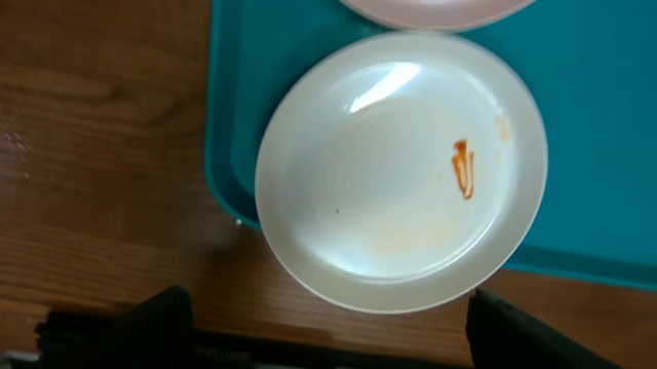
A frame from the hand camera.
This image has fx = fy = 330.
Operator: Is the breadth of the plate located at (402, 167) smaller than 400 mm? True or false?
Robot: true
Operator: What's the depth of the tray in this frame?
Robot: 206 mm
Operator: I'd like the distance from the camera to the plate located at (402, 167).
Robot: 232 mm
